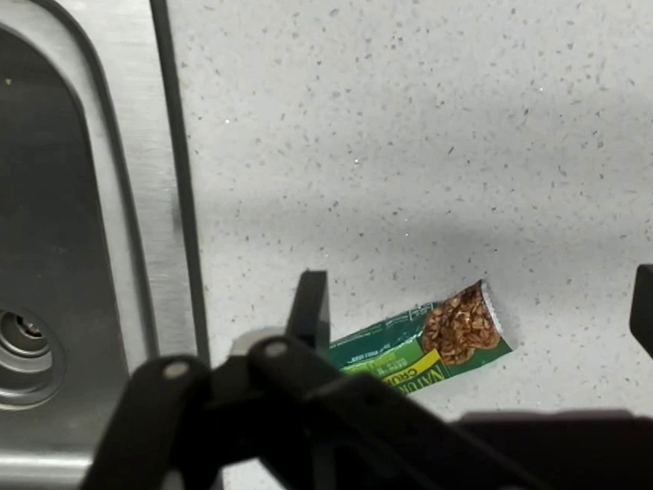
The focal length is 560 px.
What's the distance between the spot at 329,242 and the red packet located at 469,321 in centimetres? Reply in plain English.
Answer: I don't see a red packet.
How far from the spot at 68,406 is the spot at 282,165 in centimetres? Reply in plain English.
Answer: That's roughly 37.4 centimeters.
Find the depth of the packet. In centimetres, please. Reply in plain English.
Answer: The depth is 29.6 centimeters.
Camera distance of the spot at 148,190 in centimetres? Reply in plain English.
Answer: It's roughly 29.5 centimeters from the lens.
